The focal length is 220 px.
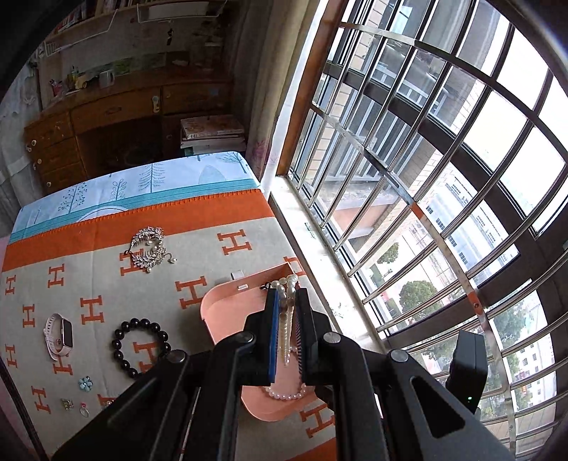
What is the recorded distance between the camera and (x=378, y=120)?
0.518 m

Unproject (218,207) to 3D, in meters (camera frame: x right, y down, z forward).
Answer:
(-0.119, -0.062, 0.389)

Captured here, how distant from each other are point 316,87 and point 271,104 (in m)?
0.289

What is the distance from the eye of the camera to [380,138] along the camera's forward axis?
548 millimetres

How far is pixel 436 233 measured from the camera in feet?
1.412

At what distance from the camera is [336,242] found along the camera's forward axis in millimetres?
855

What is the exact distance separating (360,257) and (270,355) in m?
0.720

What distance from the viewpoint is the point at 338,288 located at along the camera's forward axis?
0.765m

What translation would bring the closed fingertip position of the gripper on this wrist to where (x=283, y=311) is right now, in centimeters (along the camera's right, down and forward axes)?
(0.1, 1.0, 0.1)

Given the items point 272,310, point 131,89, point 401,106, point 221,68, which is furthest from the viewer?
point 221,68

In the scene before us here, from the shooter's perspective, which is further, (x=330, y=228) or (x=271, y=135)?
(x=330, y=228)

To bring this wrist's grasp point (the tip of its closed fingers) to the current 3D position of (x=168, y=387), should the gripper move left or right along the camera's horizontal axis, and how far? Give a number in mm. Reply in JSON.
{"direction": "left", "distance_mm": 36}

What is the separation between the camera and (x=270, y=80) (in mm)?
527

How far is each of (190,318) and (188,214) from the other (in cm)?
18.7

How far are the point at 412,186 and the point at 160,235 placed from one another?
581mm

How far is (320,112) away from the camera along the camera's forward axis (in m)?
0.736

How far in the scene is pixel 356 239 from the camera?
741mm

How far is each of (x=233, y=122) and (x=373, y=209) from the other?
67.1 centimetres

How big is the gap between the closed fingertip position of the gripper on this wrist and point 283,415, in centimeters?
17.3

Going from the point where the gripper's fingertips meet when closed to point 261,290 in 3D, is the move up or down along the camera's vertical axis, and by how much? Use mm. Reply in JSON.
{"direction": "down", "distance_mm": 39}

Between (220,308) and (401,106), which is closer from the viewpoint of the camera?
(220,308)

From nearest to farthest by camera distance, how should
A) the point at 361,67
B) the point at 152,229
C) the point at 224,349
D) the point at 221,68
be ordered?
the point at 224,349, the point at 152,229, the point at 361,67, the point at 221,68

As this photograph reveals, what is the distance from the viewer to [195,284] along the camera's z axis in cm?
29.4

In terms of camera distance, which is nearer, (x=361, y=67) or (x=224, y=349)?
(x=224, y=349)

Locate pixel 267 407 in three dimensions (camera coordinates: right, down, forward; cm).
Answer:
(-1.9, 20.8, 21.3)

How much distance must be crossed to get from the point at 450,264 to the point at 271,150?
2.149 ft

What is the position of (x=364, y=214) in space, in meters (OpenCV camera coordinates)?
(0.266, -0.086, 0.674)
